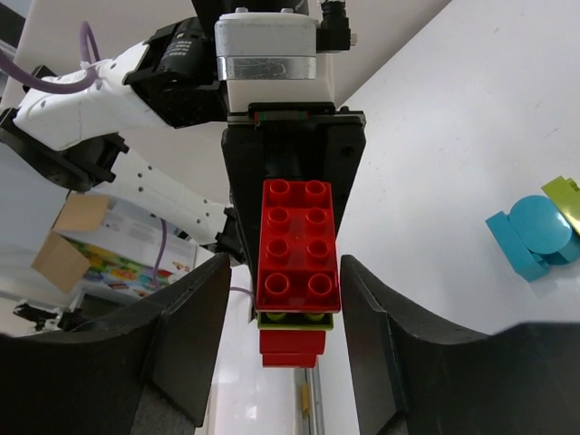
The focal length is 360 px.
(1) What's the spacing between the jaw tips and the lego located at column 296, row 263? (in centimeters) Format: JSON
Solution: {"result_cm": 1.6}
